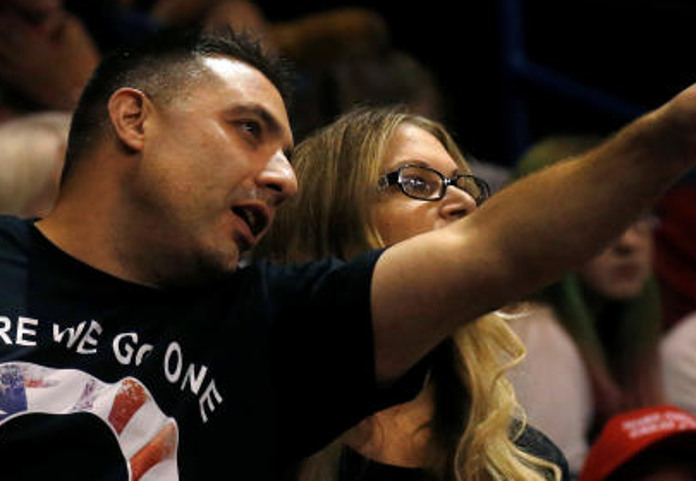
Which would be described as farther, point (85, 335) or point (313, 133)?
point (313, 133)

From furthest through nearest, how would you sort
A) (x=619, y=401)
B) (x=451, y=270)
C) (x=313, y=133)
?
(x=619, y=401) → (x=313, y=133) → (x=451, y=270)

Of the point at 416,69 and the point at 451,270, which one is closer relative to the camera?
the point at 451,270

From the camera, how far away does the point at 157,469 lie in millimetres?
5338

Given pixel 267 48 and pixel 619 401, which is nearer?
pixel 267 48

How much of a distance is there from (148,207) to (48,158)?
330cm

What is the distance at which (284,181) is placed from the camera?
567cm

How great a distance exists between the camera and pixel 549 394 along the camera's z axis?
10.3 m

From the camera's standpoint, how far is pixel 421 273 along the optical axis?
5.31 m

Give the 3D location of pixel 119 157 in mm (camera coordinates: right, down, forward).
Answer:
(-284, -104, 5749)

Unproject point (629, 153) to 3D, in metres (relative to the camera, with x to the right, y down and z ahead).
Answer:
(0.30, -0.09, 5.02)

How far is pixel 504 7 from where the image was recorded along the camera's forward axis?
1445 cm

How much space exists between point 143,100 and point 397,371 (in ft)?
1.89

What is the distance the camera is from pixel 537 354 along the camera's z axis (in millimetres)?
10370

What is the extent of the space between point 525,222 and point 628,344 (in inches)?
232

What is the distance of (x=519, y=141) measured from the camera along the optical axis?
1420 centimetres

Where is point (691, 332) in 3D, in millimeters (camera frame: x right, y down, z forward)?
(822, 220, 11112)

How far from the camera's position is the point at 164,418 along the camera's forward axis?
212 inches

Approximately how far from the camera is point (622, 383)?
1089cm

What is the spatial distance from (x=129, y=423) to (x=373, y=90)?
6.40 meters

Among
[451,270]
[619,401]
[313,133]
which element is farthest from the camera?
[619,401]

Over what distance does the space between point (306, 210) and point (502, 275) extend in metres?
1.40

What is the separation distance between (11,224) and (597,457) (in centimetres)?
302
